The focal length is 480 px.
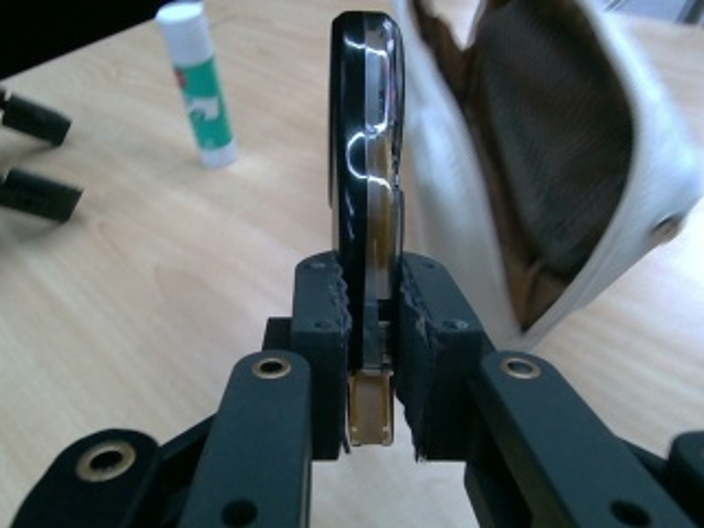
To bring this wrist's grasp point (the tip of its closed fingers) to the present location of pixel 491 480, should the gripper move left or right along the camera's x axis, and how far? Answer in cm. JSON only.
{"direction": "right", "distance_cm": 1.7}

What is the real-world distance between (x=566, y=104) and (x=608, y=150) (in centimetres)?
3.6

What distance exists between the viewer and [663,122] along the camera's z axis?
0.146 meters

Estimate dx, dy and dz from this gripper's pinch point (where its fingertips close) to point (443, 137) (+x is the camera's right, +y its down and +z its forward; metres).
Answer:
(0.026, -0.046, 0.038)

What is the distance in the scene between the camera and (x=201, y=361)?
0.215 meters

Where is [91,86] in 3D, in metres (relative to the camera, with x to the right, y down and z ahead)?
(-0.229, -0.156, 0.407)

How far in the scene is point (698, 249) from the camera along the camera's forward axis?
0.825ft

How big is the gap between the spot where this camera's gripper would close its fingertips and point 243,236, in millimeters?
172

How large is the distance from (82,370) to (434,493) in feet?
0.534

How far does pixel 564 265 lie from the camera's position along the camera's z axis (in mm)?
173

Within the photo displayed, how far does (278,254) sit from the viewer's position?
0.259 m

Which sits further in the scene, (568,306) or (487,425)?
(568,306)

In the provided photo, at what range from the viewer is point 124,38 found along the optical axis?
0.475 metres

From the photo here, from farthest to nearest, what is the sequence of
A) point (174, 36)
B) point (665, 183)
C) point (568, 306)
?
point (174, 36) → point (568, 306) → point (665, 183)

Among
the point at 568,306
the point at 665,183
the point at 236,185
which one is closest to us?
the point at 665,183

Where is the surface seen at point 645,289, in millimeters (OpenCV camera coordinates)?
(140, 12, 235)

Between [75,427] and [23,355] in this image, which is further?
[23,355]

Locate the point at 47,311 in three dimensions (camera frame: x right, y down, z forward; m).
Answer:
(-0.158, 0.025, 0.238)

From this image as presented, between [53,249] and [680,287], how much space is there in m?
0.333

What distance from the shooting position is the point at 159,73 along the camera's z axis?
415 millimetres

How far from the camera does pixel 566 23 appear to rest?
0.671 feet

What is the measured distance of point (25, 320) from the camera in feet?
0.770

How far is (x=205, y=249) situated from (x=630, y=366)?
21.4 centimetres

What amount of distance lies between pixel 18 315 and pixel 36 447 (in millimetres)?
80

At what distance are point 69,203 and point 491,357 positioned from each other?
0.911ft

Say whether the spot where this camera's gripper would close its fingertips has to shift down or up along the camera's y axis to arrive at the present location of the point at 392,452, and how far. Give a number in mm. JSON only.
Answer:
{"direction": "down", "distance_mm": 66}

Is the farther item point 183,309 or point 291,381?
point 183,309
